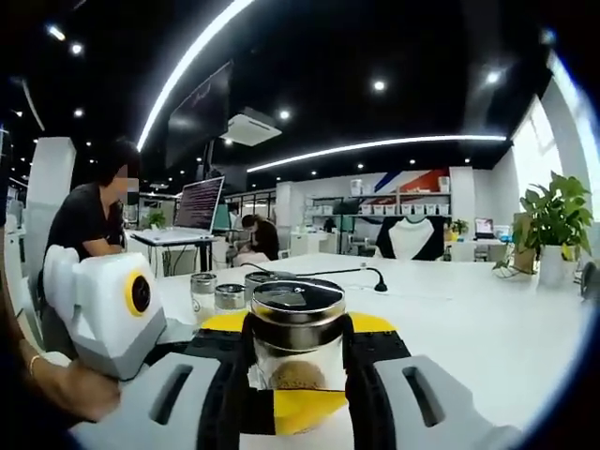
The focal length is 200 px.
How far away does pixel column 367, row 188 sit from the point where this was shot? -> Approximately 538 cm
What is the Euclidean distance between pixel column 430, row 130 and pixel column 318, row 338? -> Approximately 449 cm
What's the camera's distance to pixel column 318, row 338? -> Approximately 9 cm
